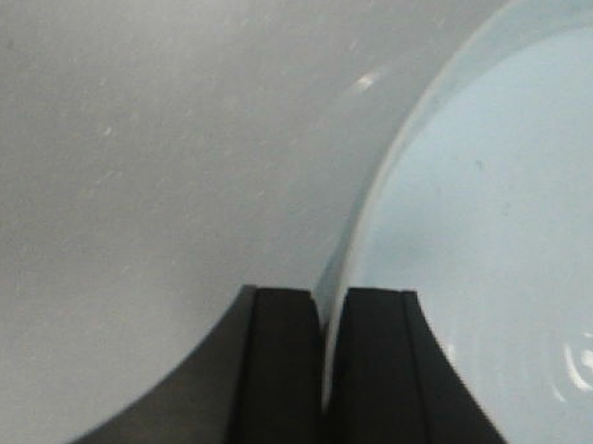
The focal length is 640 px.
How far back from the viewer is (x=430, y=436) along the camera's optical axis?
7.9cm

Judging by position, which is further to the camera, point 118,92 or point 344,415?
point 118,92

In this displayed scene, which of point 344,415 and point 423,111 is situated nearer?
point 344,415

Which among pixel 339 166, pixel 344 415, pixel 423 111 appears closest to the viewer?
pixel 344 415

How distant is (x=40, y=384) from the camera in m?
0.158

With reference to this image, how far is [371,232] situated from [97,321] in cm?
6.9

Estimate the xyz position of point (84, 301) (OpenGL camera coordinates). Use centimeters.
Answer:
(-5.0, -1.9, -15.8)

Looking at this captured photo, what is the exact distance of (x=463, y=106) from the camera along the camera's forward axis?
0.475 feet

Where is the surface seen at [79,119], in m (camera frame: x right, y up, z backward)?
(-0.051, 0.024, -0.154)

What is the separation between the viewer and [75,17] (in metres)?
0.152

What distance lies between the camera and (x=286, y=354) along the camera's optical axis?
0.314 feet

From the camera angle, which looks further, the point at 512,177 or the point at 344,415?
the point at 512,177

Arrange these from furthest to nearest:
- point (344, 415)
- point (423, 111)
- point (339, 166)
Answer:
point (339, 166)
point (423, 111)
point (344, 415)

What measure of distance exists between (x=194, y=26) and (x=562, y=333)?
119 mm

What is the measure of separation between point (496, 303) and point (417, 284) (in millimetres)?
22

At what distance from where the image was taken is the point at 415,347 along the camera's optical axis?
98mm

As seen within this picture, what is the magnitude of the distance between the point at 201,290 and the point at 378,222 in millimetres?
49

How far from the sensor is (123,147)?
0.511ft

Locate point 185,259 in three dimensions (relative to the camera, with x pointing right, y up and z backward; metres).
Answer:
(-0.027, -0.009, -0.160)

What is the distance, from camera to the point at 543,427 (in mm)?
162

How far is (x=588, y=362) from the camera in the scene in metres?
0.165
